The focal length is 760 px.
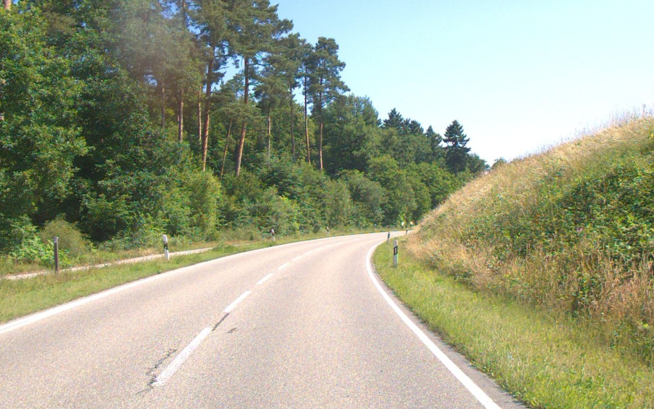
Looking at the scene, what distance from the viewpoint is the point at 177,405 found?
20.5ft

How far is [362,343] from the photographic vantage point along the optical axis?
965 cm

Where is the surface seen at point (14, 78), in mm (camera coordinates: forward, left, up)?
(28850, 11998, 4604)

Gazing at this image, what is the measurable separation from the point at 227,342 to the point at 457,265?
13.0m

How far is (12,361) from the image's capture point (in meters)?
7.90

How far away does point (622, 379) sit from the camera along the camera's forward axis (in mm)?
7424

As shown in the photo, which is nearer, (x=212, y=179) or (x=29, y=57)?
(x=29, y=57)

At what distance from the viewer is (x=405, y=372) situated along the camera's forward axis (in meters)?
7.82

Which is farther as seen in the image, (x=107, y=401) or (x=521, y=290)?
(x=521, y=290)

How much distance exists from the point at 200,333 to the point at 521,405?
16.5 ft

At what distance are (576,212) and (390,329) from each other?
7.97m

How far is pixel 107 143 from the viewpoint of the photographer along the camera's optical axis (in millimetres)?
41325

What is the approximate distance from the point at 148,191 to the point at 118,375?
35.6 m

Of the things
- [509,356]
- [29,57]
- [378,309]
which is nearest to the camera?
[509,356]

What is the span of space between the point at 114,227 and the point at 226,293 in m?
27.2

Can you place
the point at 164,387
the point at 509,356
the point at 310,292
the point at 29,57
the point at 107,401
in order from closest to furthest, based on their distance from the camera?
1. the point at 107,401
2. the point at 164,387
3. the point at 509,356
4. the point at 310,292
5. the point at 29,57

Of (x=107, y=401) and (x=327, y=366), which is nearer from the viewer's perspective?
(x=107, y=401)

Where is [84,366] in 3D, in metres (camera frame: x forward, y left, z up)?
(7.68, 2.49, -1.59)

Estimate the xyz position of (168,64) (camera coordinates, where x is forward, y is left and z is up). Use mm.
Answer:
(42174, 8831, 7432)

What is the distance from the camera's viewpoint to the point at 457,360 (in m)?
8.63

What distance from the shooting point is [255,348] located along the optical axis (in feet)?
30.0

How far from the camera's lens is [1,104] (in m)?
27.4

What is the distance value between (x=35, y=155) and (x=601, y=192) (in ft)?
78.6
